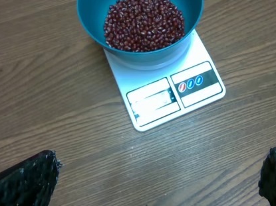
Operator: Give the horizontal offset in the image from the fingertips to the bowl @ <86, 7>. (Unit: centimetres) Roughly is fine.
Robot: My estimate is 11 centimetres left.
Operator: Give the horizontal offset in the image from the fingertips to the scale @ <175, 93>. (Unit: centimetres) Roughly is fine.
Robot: My estimate is 2 centimetres right.
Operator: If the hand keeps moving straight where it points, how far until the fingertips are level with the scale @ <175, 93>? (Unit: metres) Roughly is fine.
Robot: I'd say 0.22 metres.
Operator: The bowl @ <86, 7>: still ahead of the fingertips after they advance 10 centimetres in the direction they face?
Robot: Yes
